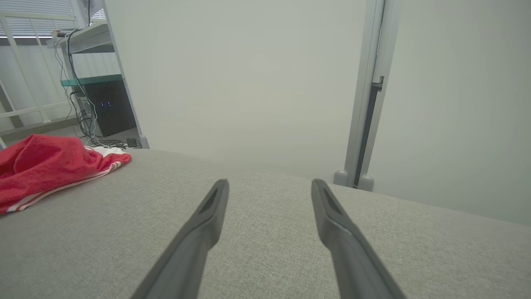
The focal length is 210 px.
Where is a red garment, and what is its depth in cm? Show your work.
Pixel: (48, 163)
Edge pixels: (44, 135), (66, 187)
Size in the image = sqrt((66 - 44)^2 + (187 - 135)^2) = 56 px
Actual size: about 8.2 cm
Depth = focal length * actual size / size in the image = 210 * 8.2 / 56 = 30.7 cm
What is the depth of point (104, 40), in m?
0.988
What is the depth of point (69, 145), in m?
0.306
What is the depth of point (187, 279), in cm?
6.0
